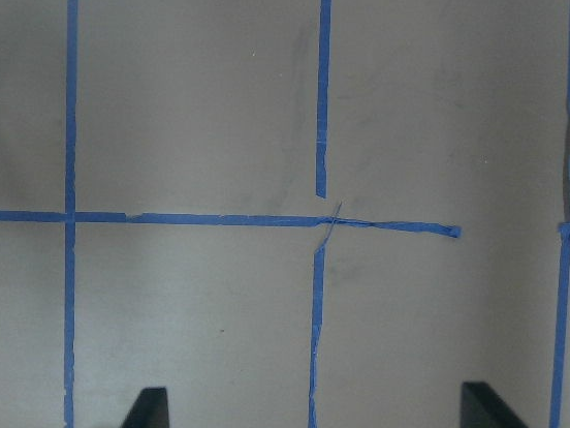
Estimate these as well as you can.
Operator: Roughly how far is the spot at pixel (376, 307) from the spot at pixel (428, 401) in the actual scene?
Robot: Approximately 10.6 cm
Operator: From this vantage point, how far off is the spot at pixel (349, 394)?
Robot: Approximately 46.8 cm
Operator: what is distance of the spot at pixel (32, 213) to the camera
Robot: Approximately 46.3 cm
Operator: Distance of the spot at pixel (428, 401) from the lens?
Robot: Approximately 46.9 cm
Operator: Straight-line distance, the spot at pixel (159, 226) to the spot at pixel (32, 213)?
Robot: Approximately 12.5 cm
Operator: how far is the spot at pixel (349, 394) from the spot at pixel (263, 400) in real life
Robot: Approximately 8.4 cm
Operator: Depth estimate for the spot at pixel (376, 307), please.
Robot: Approximately 46.6 cm
